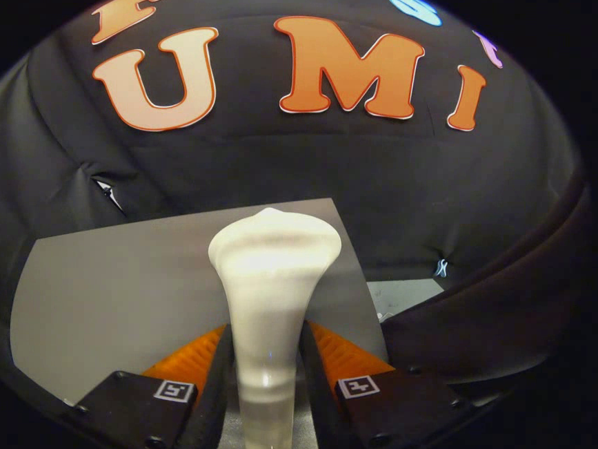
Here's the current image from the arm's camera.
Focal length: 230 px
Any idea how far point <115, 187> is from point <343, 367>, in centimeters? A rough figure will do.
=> Roughly 99 centimeters in a straight line.
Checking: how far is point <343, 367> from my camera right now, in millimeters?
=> 86 millimeters from the camera.
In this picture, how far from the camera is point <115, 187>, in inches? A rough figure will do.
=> Somewhere near 27 inches.
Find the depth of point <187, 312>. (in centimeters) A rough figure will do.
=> Looks like 19 centimeters.
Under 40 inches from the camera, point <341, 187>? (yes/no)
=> yes
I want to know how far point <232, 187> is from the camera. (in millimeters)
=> Approximately 696 millimeters.
